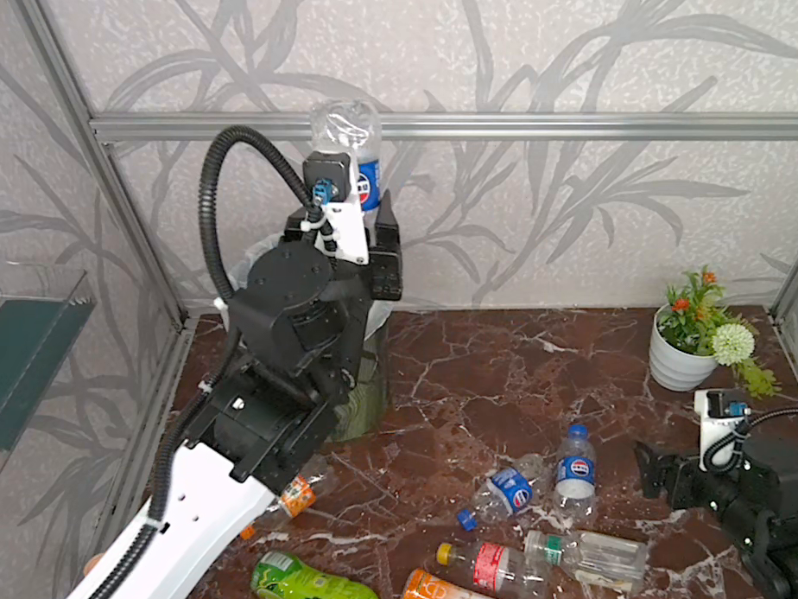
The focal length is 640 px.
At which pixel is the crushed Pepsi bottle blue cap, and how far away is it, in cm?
(509, 490), 94.0 cm
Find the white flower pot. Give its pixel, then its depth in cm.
(677, 368), 105.3 cm
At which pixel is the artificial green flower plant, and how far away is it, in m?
(697, 315), 1.009 m
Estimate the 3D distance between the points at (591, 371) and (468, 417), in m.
0.248
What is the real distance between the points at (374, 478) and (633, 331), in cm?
56.2
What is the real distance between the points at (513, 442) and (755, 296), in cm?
60.3
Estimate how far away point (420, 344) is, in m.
1.187
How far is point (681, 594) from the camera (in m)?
0.886
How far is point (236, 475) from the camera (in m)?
0.433
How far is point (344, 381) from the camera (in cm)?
49.5
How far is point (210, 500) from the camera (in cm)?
42.8
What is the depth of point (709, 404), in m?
0.718
